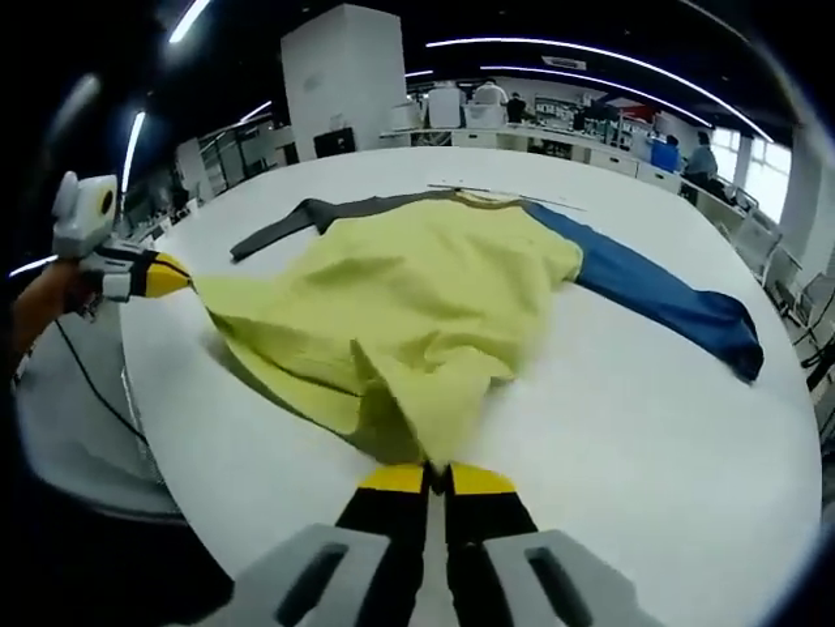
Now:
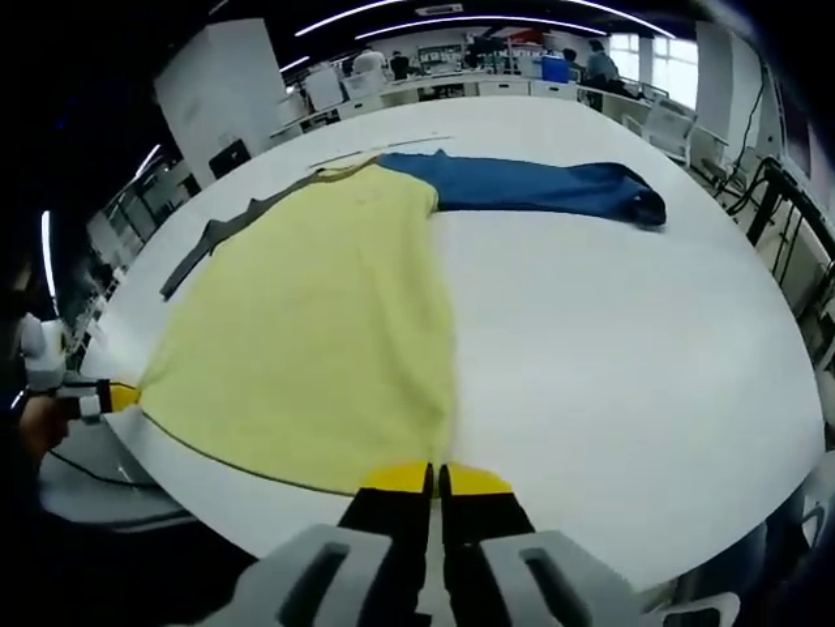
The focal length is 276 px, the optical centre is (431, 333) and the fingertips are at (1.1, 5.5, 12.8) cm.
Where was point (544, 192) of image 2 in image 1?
[669, 305]
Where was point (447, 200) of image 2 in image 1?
[583, 275]
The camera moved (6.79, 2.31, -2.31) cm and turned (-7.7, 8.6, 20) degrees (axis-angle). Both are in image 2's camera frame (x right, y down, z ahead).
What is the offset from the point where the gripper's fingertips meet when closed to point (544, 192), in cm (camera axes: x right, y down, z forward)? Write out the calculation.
In image 1: (669, 305)
Lens distortion: too large to triangulate
Depth by eye: about 23.3 cm
Right of the camera: about 11.3 cm
Down from the camera: about -14.1 cm
Offset = (right, down, depth) - fingertips = (11.3, -14.1, 23.3) - (1.1, 5.5, 12.8) = (10.2, -19.6, 10.5) cm
Is that point where the fingertips would close? no
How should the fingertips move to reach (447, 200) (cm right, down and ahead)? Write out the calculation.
In image 1: (583, 275)
Lens distortion: too large to triangulate
Depth by eye: about 24.4 cm
Right of the camera: about 1.6 cm
Down from the camera: about -12.8 cm
Offset = (right, down, depth) - fingertips = (1.6, -12.8, 24.4) - (1.1, 5.5, 12.8) = (0.5, -18.3, 11.6) cm
Is that point where the fingertips would close? no
